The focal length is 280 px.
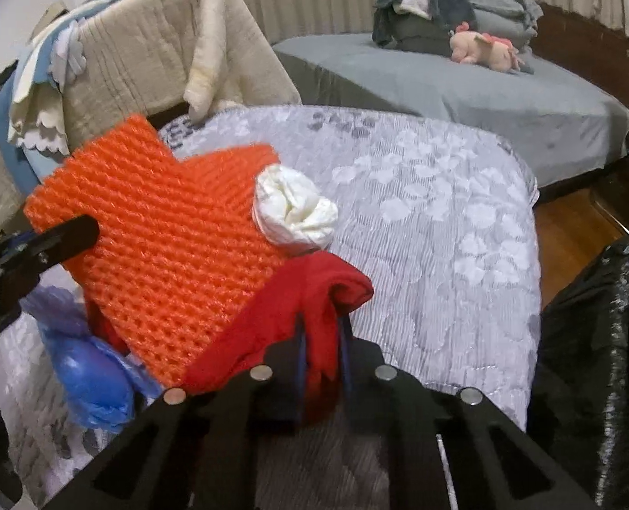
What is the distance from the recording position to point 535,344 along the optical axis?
0.115 m

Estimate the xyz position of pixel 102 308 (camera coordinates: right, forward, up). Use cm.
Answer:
(-11.3, 11.5, -2.9)

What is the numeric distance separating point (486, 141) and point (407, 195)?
147 millimetres

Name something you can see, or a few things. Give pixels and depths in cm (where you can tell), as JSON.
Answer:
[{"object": "black bag", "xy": [616, 364]}, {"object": "orange foam net", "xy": [161, 237]}, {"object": "grey floral quilt", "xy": [435, 228], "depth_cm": 18.1}, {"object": "blue plastic bag", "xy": [88, 377]}, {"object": "crumpled white wad", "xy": [293, 212], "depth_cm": 15.3}]

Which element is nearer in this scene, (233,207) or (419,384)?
(419,384)

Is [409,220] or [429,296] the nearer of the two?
[429,296]

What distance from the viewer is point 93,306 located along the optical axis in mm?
119

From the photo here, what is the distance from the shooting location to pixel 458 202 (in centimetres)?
19.3

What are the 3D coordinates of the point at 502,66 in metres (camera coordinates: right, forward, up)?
(0.707, 0.690, 0.718)

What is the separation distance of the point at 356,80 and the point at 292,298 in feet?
2.510

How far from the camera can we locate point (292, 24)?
174.4 cm

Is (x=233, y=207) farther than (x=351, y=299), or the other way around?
(x=233, y=207)

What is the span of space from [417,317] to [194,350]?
121 millimetres

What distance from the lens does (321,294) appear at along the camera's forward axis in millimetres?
99

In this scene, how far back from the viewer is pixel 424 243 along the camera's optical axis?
0.571 ft

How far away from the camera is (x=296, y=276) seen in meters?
0.121

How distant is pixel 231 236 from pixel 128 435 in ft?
0.387

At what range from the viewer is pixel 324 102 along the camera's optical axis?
949mm
